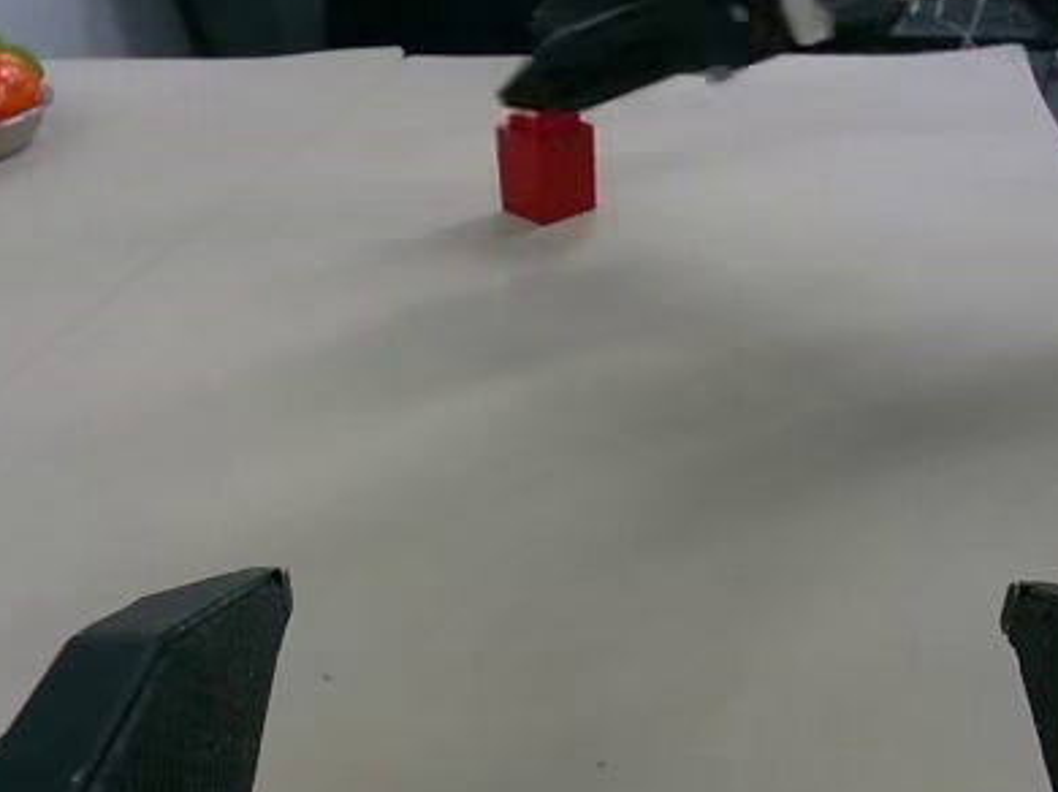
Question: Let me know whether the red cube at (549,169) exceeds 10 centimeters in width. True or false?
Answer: False

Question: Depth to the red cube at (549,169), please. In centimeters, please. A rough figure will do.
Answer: 47 centimeters

